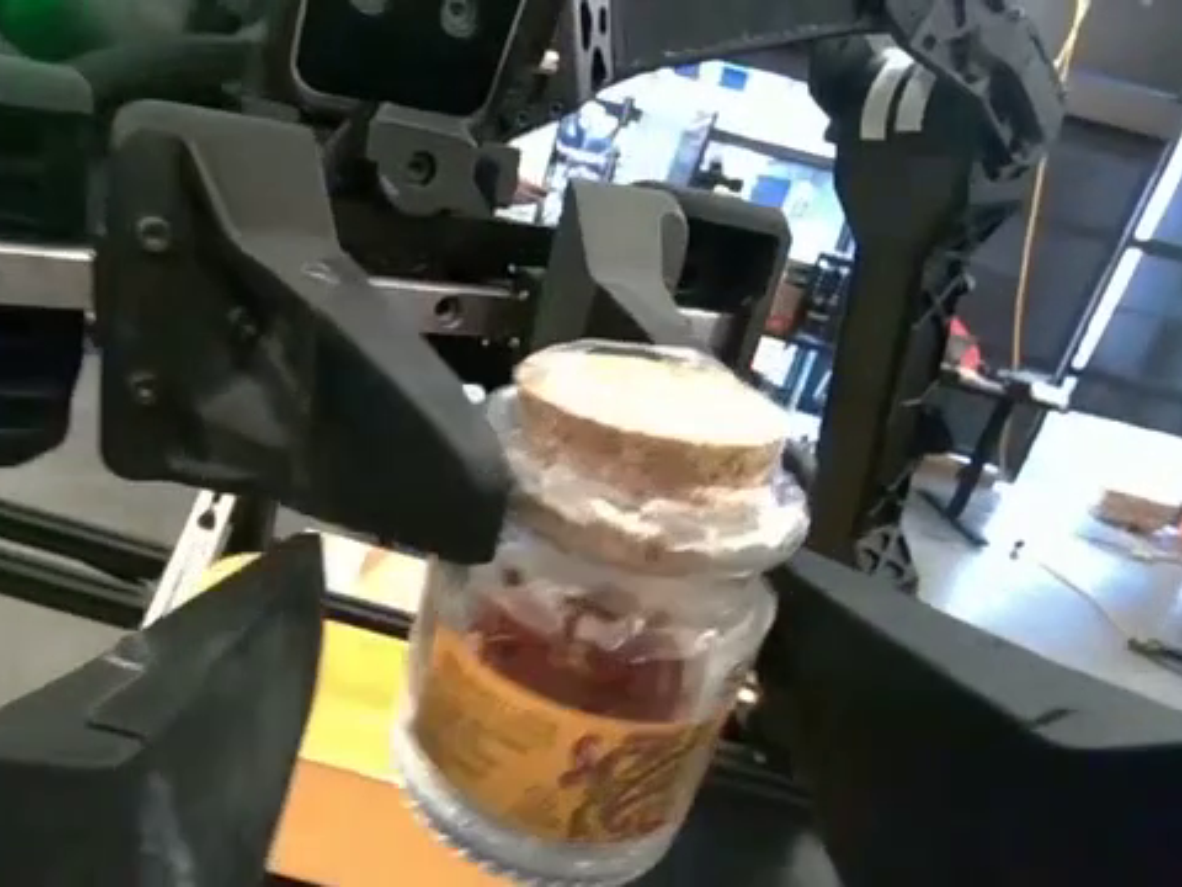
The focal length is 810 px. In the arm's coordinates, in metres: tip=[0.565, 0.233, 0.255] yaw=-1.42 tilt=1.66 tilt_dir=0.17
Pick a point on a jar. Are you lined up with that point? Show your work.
Jar: pixel (614, 614)
Where the gripper would land if it went straight down: (553, 574)
Error right in the image: about 0.001 m
Error up in the image: about -0.028 m
Image right, in the arm's axes = (cos(yaw), sin(yaw)) = (cos(-1.42), sin(-1.42)) = (0.150, -0.989)
Image up, in the arm's axes = (-sin(yaw), cos(yaw)) = (0.989, 0.150)
Move = error right * image right + error up * image up = 0.001 * (0.150, -0.989) + (-0.028) * (0.989, 0.150) = (-0.028, -0.005) m
Target = tip + move = (0.565, 0.233) + (-0.028, -0.005) = (0.537, 0.228) m
Length of the move = sqrt((-0.028)^2 + (-0.005)^2) = 0.028 m
Lined up (within 0.02 m)? 0.028 >= 0.02, so no
